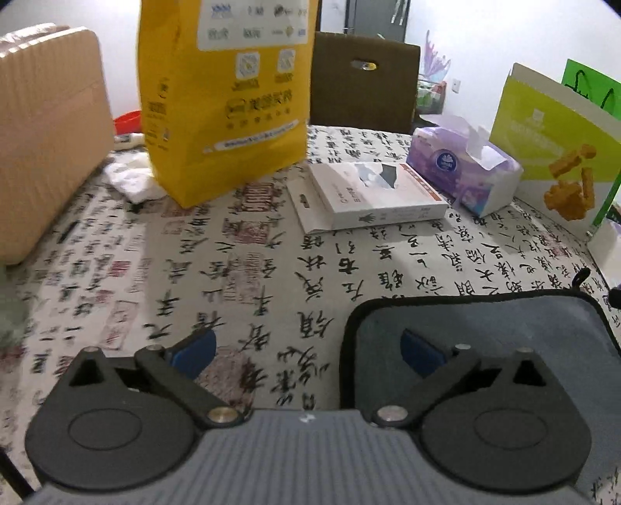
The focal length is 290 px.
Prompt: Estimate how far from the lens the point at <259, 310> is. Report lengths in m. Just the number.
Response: 0.206

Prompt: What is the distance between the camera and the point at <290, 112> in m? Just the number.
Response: 0.285

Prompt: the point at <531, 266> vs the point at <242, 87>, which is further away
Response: point at <531, 266>

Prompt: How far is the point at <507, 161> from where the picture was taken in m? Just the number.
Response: 0.280

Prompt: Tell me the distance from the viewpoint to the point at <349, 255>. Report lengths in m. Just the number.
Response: 0.251

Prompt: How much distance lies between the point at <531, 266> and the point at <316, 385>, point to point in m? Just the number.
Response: 0.267

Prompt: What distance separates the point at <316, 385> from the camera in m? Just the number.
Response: 0.169

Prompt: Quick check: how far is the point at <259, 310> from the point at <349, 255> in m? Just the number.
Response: 0.094

